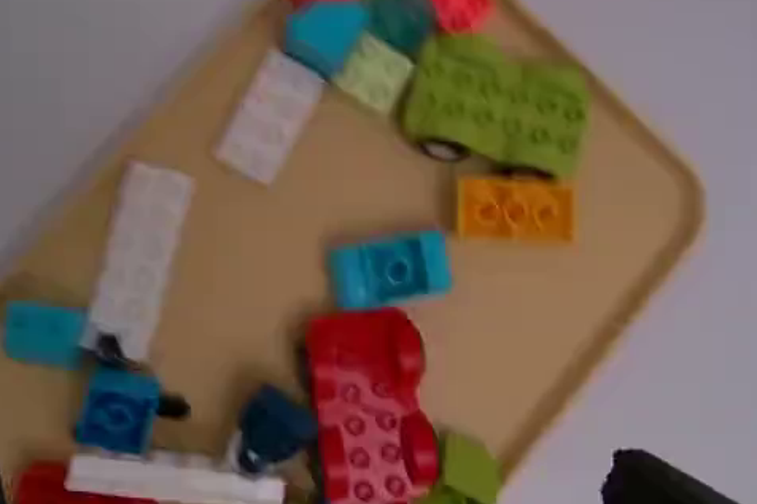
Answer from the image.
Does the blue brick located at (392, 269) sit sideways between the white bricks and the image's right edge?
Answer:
yes
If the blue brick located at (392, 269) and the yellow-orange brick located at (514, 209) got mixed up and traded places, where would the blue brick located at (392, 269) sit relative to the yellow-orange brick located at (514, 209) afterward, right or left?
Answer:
right
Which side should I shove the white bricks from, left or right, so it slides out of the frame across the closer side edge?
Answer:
right
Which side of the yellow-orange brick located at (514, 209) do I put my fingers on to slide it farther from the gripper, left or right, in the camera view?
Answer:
left
